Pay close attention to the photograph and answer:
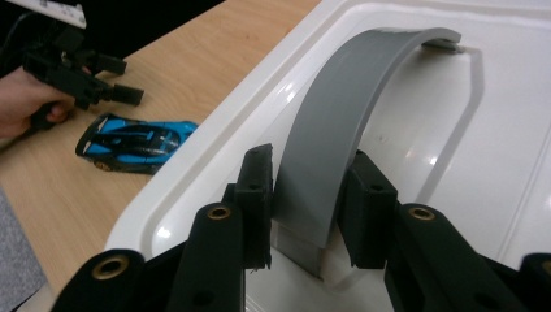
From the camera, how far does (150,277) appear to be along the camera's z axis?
0.061 metres

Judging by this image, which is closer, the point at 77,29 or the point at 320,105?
the point at 320,105

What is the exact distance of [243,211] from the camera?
76 millimetres

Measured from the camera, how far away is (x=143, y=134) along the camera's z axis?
32.6 cm

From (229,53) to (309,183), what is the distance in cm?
41.8

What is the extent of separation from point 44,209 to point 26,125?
0.138 meters

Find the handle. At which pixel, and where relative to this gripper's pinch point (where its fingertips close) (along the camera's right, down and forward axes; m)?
(345, 124), offset (0.012, -0.016, -0.027)

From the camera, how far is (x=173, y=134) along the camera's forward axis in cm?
32.7

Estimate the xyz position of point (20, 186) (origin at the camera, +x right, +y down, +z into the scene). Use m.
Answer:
(-0.308, 0.037, 0.339)

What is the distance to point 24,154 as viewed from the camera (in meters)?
0.373

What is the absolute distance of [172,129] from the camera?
13.05 inches

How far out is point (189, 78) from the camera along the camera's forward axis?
43.2 centimetres

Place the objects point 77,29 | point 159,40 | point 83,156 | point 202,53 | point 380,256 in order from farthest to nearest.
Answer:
point 159,40
point 202,53
point 77,29
point 83,156
point 380,256

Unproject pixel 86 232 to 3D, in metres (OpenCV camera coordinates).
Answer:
(-0.196, 0.079, 0.292)

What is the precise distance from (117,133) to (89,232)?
113 mm

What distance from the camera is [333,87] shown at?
93 mm

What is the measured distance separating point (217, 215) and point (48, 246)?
0.314 m

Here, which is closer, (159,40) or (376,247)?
(376,247)
